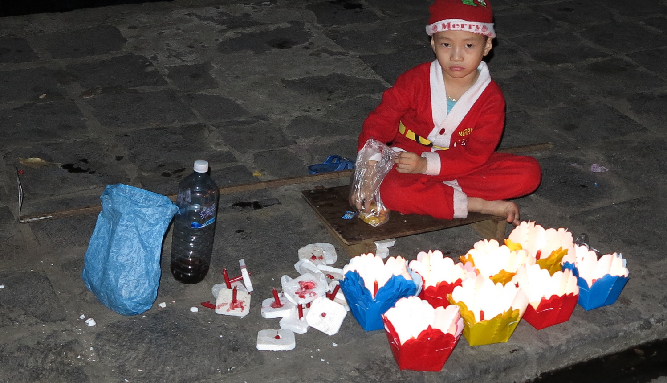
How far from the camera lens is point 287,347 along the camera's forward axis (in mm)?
2825

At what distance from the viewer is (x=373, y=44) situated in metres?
5.54

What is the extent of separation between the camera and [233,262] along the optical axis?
130 inches

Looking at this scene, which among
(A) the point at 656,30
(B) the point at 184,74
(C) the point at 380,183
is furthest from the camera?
(A) the point at 656,30

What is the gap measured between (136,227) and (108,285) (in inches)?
9.2

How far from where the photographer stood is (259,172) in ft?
13.0

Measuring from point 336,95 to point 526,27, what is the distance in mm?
1869

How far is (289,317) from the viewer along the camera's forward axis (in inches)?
116

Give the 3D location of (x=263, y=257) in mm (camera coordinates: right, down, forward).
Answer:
(-281, 264, 3338)

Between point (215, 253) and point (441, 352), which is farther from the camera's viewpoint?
point (215, 253)

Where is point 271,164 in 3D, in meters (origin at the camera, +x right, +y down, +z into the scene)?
(-0.30, -0.13, 4.05)

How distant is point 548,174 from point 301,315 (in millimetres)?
1694

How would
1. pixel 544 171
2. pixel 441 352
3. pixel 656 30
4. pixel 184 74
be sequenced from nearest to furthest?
pixel 441 352 < pixel 544 171 < pixel 184 74 < pixel 656 30

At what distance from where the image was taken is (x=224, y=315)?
9.77ft

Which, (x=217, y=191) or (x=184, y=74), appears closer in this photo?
(x=217, y=191)

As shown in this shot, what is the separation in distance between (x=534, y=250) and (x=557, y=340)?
371 mm

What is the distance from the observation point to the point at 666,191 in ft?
13.0

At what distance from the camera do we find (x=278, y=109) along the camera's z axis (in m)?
4.63

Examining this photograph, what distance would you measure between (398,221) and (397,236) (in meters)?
0.12

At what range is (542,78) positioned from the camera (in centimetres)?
514

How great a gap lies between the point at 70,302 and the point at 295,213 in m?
1.06

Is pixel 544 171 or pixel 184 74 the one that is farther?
pixel 184 74

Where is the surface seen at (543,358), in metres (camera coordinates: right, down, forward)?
(0.75, 0.60, 2.96)
